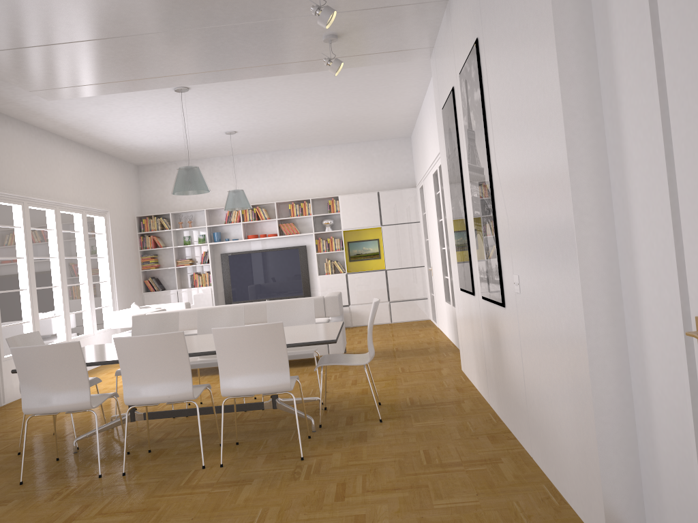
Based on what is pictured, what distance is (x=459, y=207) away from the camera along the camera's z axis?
17.6 feet

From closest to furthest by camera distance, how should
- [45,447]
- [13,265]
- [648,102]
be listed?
[648,102] < [45,447] < [13,265]

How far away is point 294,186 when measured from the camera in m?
11.7

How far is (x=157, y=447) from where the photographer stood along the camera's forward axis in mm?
4608

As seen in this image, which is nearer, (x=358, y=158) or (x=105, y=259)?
(x=105, y=259)

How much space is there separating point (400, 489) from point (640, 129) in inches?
88.4

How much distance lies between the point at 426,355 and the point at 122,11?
16.5 ft

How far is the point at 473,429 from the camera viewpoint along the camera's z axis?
14.1 feet

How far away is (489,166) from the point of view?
3.96 metres

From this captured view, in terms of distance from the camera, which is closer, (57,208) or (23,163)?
(23,163)

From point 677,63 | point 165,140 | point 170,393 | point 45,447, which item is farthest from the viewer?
point 165,140

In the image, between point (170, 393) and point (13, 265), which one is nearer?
point (170, 393)

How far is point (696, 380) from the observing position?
6.36ft

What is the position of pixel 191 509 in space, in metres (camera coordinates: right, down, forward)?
(-0.87, 1.44, 3.35)

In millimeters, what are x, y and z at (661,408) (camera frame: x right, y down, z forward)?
(1148, 586, 2219)

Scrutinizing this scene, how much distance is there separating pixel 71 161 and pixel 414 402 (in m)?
6.74

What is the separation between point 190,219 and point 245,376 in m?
8.18

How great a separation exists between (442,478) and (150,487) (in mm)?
1796

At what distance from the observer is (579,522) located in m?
2.74

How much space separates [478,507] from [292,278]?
28.7 ft

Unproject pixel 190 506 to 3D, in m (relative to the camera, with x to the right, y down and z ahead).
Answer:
(-0.89, 1.44, 3.38)

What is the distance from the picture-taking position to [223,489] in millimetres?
3599

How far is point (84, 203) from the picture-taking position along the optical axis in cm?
945
